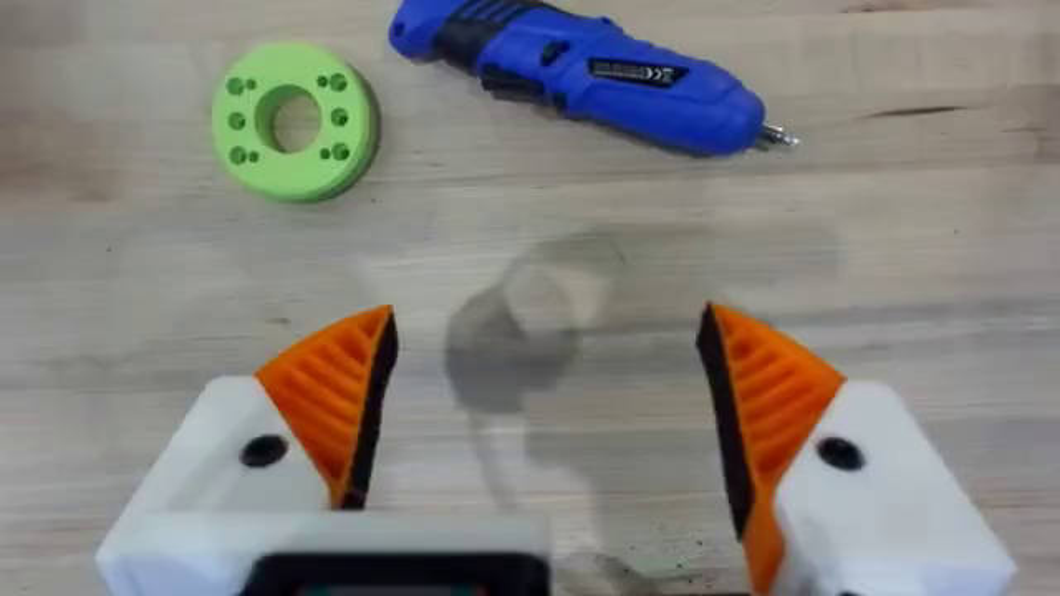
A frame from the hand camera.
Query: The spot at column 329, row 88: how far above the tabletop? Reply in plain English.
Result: It's 21 mm up.
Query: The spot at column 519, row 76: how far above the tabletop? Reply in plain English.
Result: It's 31 mm up.
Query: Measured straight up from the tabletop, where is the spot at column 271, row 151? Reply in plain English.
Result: Its height is 21 mm.
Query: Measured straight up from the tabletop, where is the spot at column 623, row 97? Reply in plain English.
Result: It's 40 mm up.
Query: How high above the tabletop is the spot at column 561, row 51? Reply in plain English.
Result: Its height is 39 mm.
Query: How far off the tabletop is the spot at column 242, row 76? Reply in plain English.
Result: It's 21 mm up.
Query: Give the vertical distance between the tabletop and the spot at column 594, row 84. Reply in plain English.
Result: Its height is 41 mm.
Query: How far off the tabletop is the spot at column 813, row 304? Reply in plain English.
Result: It's 0 mm up.
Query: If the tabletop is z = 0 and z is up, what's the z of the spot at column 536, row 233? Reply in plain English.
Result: It's 0 mm up.
